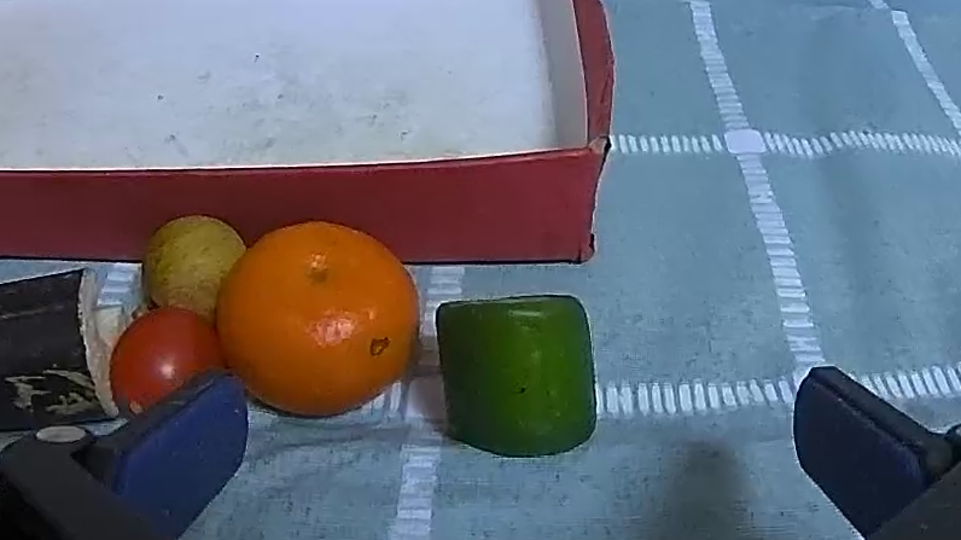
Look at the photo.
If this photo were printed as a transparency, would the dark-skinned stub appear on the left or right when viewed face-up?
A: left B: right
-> A: left
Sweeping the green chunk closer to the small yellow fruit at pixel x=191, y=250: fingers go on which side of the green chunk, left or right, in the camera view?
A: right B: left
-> A: right
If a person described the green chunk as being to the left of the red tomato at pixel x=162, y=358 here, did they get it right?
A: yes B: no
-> B: no
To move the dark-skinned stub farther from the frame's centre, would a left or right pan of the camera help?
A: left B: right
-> B: right
